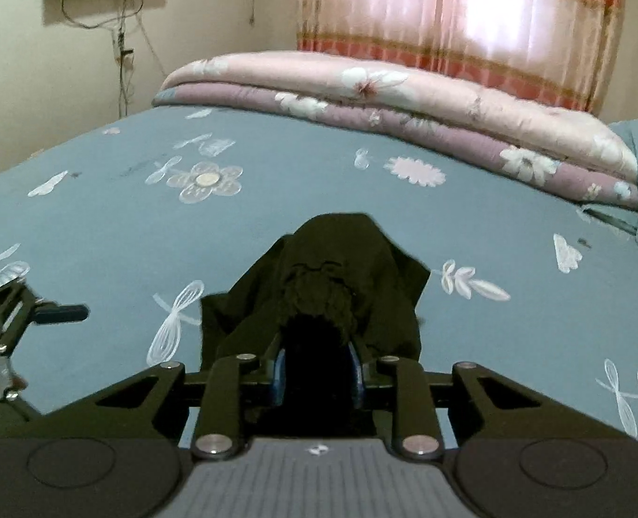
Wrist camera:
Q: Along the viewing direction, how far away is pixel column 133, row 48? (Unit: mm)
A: 1431 mm
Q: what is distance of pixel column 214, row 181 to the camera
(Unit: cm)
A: 68.7 cm
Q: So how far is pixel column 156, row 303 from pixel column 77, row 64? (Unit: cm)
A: 158.4 cm
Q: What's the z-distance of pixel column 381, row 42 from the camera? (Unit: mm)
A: 2064 mm
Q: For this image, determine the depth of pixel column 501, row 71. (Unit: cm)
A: 181.4 cm
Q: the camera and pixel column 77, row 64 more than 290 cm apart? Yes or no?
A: No
